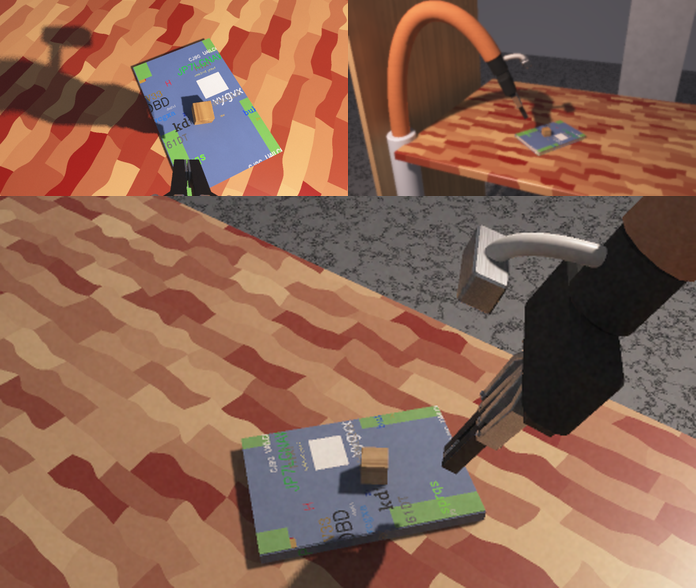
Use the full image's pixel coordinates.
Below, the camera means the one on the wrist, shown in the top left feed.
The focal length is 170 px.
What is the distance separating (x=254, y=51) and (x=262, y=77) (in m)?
0.050

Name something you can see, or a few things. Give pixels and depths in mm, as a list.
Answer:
- book (232,108): 245 mm
- block (202,112): 219 mm

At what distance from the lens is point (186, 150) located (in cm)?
22.6

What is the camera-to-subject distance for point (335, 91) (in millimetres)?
263

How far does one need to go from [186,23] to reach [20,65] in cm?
29.7

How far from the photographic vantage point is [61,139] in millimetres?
248

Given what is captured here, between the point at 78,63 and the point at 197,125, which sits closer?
the point at 197,125

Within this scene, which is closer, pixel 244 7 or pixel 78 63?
pixel 78 63

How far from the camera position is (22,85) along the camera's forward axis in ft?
0.925

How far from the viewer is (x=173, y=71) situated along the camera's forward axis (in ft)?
0.884

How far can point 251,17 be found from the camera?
32.0 centimetres

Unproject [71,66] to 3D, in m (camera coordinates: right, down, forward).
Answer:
(-0.172, -0.052, 0.292)

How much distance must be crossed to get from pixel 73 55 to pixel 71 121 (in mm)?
118

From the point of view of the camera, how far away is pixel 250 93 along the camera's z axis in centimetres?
26.6

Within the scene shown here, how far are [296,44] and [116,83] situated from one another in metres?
0.308

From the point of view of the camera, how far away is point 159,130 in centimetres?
23.7

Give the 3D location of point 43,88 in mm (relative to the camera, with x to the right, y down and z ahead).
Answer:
(-208, -15, 279)
